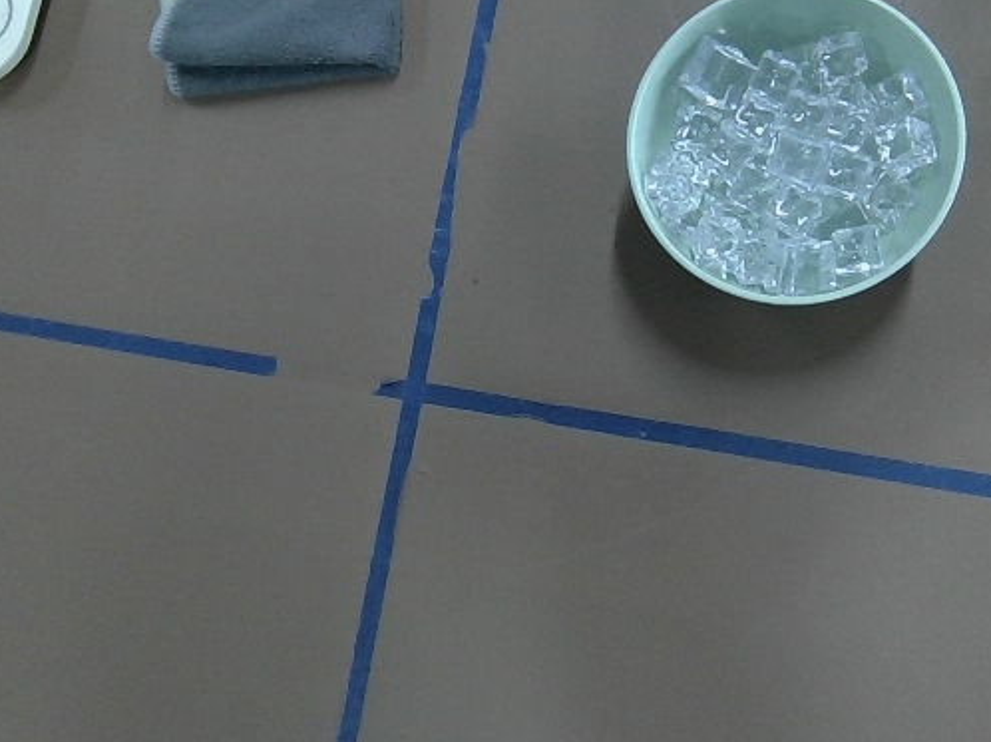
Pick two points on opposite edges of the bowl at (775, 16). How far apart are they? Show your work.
Physical span: about 13.6 cm
Edge pixels: (627, 144), (966, 144)
Span in the image = 966 - 627 = 339 px
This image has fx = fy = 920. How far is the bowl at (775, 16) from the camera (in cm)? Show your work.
Depth = focal length * physical span / span in the image = 920 * 13.6 / 339 = 36.9 cm
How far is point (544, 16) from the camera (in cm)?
45.5
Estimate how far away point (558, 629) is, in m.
0.423
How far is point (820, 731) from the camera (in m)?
0.403
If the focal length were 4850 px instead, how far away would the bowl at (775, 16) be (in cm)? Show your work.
Depth = focal length * physical span / span in the image = 4850 * 13.6 / 339 = 194.6 cm
